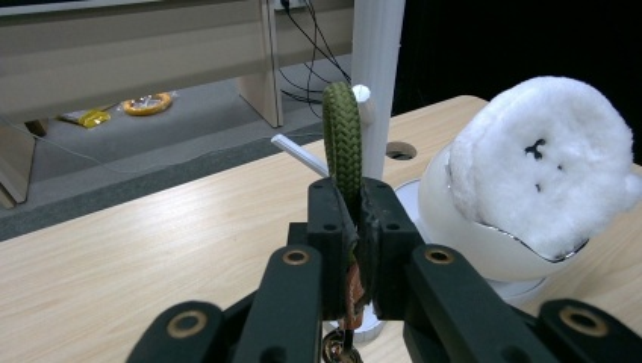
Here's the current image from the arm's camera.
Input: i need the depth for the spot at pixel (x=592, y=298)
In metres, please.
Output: 0.288 metres.
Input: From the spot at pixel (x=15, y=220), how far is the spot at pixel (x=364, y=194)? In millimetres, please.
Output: 1662 millimetres.
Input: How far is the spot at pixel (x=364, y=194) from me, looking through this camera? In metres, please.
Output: 0.108 metres.
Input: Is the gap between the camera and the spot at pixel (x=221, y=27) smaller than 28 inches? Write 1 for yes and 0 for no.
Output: 0
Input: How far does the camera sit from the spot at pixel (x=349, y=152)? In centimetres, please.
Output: 10.8 centimetres.
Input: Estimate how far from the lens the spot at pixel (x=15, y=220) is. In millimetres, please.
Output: 1258 millimetres.
